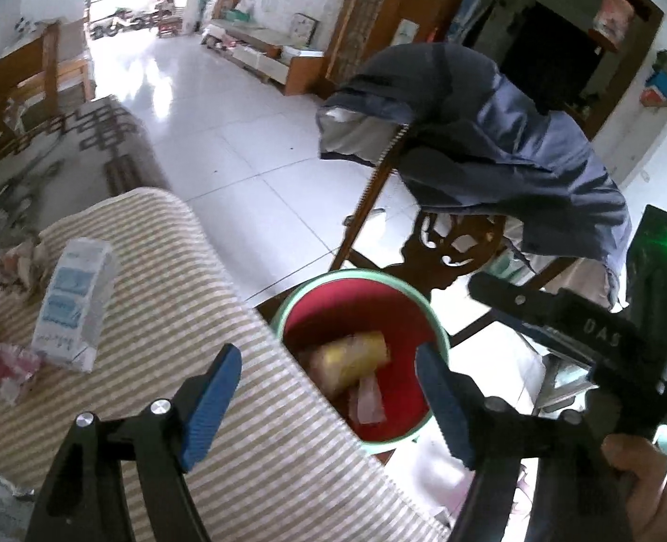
Could you figure out which of the bin near (323, 277) and the surface at (342, 195) is farther away?
A: the bin near (323, 277) B: the surface at (342, 195)
Answer: B
If I'm looking through this camera, how far away is the surface at (347, 411)?
A: 284 centimetres B: 149 centimetres C: 41 centimetres D: 78 centimetres
Answer: C
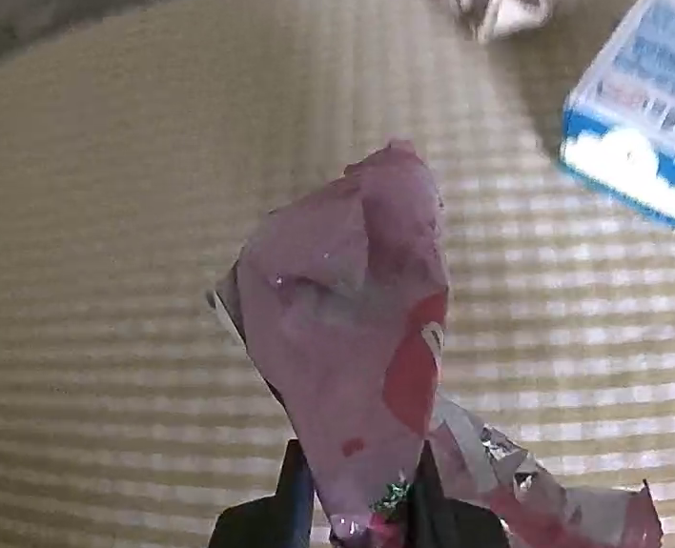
Could you figure out which of the surface at (632, 145) and the purple snack wrapper near (362, 324) is farther away?
A: the surface at (632, 145) B: the purple snack wrapper near (362, 324)
Answer: A
If I'm looking through this camera, how far away is the surface at (8, 139)?
A: 17 centimetres B: 52 centimetres C: 10 centimetres D: 30 centimetres
Answer: D
